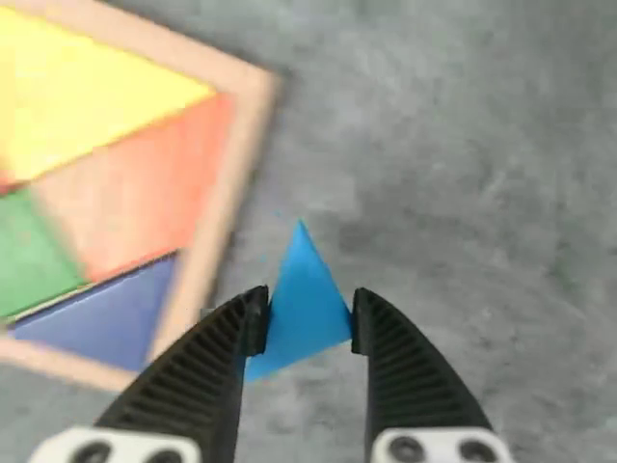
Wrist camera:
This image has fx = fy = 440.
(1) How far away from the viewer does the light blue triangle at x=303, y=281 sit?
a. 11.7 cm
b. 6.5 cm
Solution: a
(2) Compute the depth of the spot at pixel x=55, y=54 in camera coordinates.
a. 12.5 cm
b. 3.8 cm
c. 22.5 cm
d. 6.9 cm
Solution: a
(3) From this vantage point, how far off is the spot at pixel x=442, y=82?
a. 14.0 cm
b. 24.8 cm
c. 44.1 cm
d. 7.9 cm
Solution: a
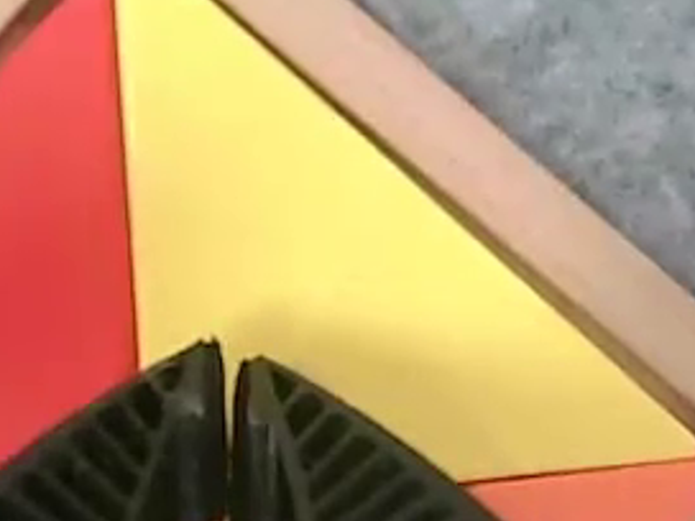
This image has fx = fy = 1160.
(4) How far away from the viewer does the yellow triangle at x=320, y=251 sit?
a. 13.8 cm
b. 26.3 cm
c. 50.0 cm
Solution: a
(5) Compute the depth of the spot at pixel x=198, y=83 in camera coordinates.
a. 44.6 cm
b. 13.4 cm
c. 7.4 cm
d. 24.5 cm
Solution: b
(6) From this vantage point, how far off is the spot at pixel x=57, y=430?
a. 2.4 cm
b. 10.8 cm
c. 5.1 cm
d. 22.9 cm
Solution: b
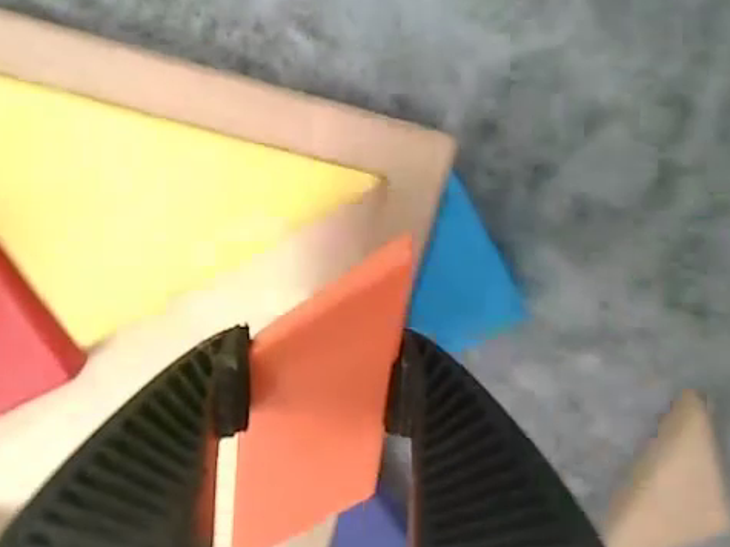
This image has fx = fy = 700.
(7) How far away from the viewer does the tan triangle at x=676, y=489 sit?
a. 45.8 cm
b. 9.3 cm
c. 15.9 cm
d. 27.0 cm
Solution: c
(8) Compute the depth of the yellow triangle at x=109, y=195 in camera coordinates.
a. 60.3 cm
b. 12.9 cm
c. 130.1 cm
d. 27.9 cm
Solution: b
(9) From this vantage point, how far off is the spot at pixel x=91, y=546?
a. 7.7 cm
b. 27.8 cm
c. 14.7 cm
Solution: a
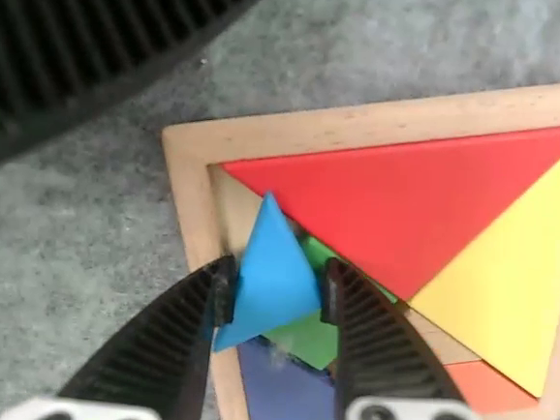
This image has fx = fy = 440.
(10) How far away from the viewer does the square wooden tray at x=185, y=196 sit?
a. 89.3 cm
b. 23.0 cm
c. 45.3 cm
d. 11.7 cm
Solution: d
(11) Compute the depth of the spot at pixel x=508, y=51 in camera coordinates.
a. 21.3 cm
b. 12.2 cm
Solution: b
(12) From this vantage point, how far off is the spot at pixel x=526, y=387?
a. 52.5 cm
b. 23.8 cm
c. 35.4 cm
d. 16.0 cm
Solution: d
